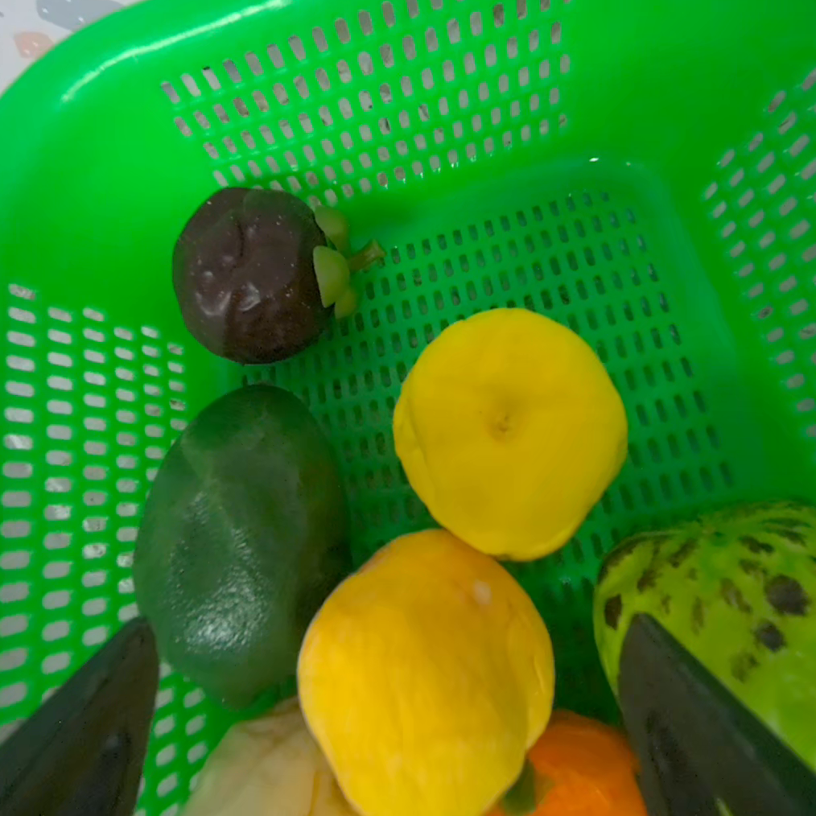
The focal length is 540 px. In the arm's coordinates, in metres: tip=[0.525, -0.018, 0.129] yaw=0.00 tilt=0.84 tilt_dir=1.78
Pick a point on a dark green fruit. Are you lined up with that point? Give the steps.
Dark green fruit: at (244, 542)
Spot straight below the gripper: (419, 618)
Error right in the image ≈ -0.048 m
Error up in the image ≈ 0.016 m
Image right, in the arm's axes = (cos(yaw), sin(yaw)) = (cos(0.00), sin(0.00)) = (1.000, 0.000)
Image up, in the arm's axes = (-sin(yaw), cos(yaw)) = (0.000, 1.000)
Move = error right × image right + error up × image up = -0.048 × (1.000, 0.000) + 0.016 × (0.000, 1.000) = (-0.048, 0.016) m
New position = tip + move = (0.525, -0.018) + (-0.048, 0.016) = (0.477, -0.002) m
Length of the move = √((-0.048)² + 0.016²) = 0.051 m
Lined up (within 0.02 m)? 0.051 ≥ 0.02, so no
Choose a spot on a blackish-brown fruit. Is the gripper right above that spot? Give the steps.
Blackish-brown fruit: at (252, 277)
Spot straight below the gripper: (419, 618)
Error right in the image ≈ -0.054 m
Error up in the image ≈ 0.092 m
Image right, in the arm's axes = (cos(yaw), sin(yaw)) = (cos(0.00), sin(0.00)) = (1.000, 0.000)
Image up, in the arm's axes = (-sin(yaw), cos(yaw)) = (0.000, 1.000)
Move = error right × image right + error up × image up = -0.054 × (1.000, 0.000) + 0.092 × (0.000, 1.000) = (-0.054, 0.092) m
New position = tip + move = (0.525, -0.018) + (-0.054, 0.092) = (0.471, 0.074) m
Length of the move = √((-0.054)² + 0.092²) = 0.107 m
Lined up (within 0.02 m)? 0.107 ≥ 0.02, so no
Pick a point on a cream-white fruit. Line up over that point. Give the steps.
Cream-white fruit: at (266, 769)
Spot straight below the gripper: (419, 618)
Error right in the image ≈ -0.044 m
Error up in the image ≈ -0.035 m
Image right, in the arm's axes = (cos(yaw), sin(yaw)) = (cos(0.00), sin(0.00)) = (1.000, 0.000)
Image up, in the arm's axes = (-sin(yaw), cos(yaw)) = (0.000, 1.000)
Move = error right × image right + error up × image up = -0.044 × (1.000, 0.000) + (-0.035) × (0.000, 1.000) = (-0.044, -0.035) m
New position = tip + move = (0.525, -0.018) + (-0.044, -0.035) = (0.481, -0.053) m
Length of the move = √((-0.044)² + (-0.035)²) = 0.056 m
Lined up before the move (within 0.02 m)? 0.056 ≥ 0.02, so no
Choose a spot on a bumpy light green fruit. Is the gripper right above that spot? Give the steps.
Bumpy light green fruit: at (801, 635)
Spot straight below the gripper: (419, 618)
Error right in the image ≈ 0.078 m
Error up in the image ≈ -0.002 m
Image right, in the arm's axes = (cos(yaw), sin(yaw)) = (cos(0.00), sin(0.00)) = (1.000, 0.000)
Image up, in the arm's axes = (-sin(yaw), cos(yaw)) = (0.000, 1.000)
Move = error right × image right + error up × image up = 0.078 × (1.000, 0.000) + (-0.002) × (0.000, 1.000) = (0.078, -0.002) m
New position = tip + move = (0.525, -0.018) + (0.078, -0.002) = (0.603, -0.020) m
Length of the move = √(0.078² + (-0.002)²) = 0.078 m
Lined up (within 0.02 m)? 0.078 ≥ 0.02, so no
